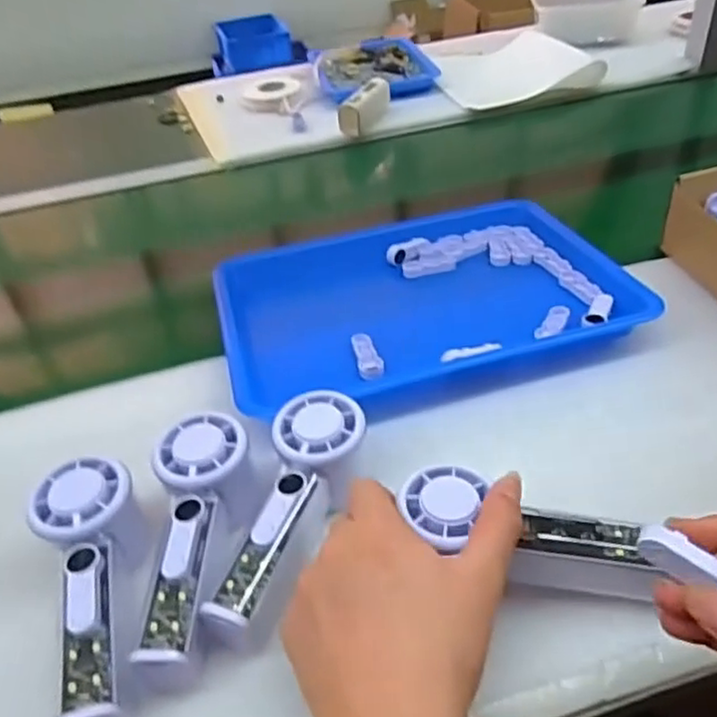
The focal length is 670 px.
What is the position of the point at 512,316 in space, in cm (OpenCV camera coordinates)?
(14.5, -3.9, 62.4)

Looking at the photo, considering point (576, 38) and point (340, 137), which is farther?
point (576, 38)

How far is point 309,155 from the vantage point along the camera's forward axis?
34.71 inches

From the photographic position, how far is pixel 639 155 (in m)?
1.087

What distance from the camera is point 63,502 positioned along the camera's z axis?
0.381 metres

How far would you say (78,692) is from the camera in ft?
1.051

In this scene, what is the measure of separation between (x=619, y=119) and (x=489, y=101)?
0.789 feet

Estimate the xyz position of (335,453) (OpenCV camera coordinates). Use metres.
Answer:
(-0.014, 0.057, 0.402)

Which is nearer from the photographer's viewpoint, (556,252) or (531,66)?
(556,252)

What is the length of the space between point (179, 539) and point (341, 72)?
0.872m

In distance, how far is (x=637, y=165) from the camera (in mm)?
1099

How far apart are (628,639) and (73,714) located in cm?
27.7

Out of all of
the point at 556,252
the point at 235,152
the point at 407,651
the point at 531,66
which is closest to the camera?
the point at 407,651

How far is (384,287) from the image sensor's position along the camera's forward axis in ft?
2.106

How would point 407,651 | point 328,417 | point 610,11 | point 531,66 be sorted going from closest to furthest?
point 407,651
point 328,417
point 531,66
point 610,11

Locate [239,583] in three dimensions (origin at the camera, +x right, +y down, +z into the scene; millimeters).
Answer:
(-64, 120, 358)

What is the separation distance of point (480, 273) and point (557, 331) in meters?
0.131

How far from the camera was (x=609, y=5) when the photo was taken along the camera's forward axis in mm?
1068

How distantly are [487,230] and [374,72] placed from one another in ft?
1.669

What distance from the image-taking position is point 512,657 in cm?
35.6

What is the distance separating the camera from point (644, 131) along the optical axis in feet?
3.467

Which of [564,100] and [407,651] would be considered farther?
[564,100]

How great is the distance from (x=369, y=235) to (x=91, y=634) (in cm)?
44.4
